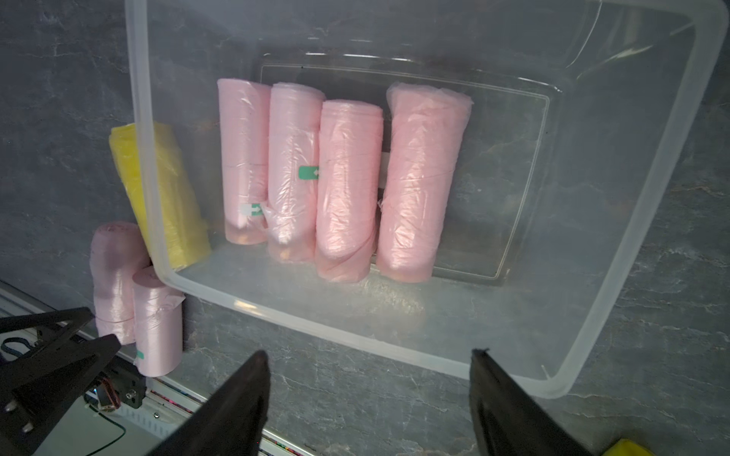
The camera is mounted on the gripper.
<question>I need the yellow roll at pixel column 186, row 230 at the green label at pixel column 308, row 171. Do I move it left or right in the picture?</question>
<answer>right</answer>
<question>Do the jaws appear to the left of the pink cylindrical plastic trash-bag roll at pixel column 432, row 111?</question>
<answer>yes</answer>
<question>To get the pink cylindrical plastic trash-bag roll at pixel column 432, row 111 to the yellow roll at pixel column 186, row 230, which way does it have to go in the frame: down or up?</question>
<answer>down</answer>
